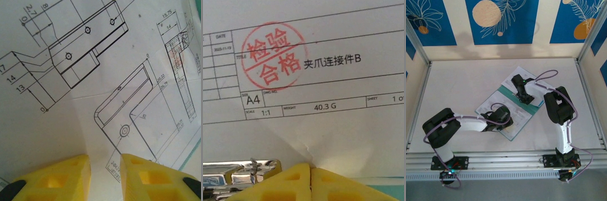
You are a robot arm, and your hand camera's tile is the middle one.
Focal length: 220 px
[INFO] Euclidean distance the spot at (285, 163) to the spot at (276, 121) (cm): 1.9
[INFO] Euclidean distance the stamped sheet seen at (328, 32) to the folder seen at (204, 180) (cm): 8.2
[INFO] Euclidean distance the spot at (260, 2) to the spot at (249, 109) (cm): 4.1
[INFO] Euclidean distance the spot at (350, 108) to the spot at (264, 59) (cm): 3.8
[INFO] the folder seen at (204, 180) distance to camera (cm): 9.8
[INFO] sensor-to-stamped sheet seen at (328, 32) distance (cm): 8.1
